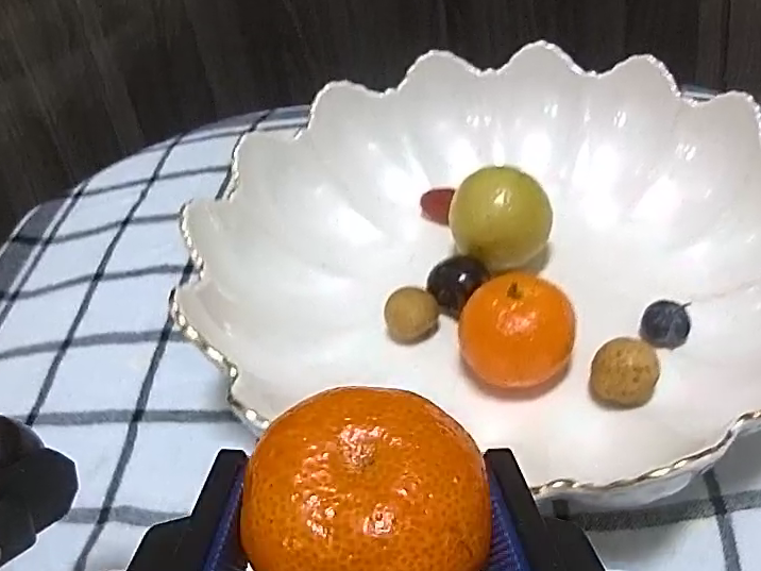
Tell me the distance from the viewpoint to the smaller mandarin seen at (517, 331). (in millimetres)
237 mm
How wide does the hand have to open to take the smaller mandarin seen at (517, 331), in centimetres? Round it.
5 cm
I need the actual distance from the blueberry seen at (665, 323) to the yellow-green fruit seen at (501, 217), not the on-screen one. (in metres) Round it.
0.08 m
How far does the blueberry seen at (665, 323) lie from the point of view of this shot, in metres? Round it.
0.25 m
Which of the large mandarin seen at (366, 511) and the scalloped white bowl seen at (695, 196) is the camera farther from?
the scalloped white bowl
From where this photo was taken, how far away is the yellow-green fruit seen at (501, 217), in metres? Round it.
0.28 m
